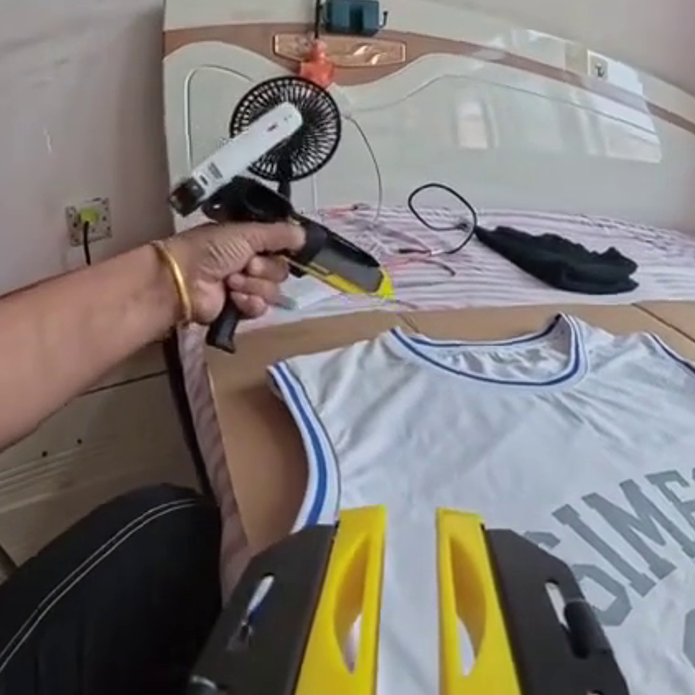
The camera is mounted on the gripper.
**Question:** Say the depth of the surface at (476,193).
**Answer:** 4.8ft

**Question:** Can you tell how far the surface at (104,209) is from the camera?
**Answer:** 4.3ft

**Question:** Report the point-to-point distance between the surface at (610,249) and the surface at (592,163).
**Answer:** 2.1ft

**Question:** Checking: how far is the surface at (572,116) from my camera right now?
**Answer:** 4.8ft

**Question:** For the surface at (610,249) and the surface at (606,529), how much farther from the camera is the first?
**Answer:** 2.5ft

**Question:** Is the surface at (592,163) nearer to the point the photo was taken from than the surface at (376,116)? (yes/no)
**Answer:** No

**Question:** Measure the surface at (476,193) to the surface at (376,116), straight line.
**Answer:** 1.3ft

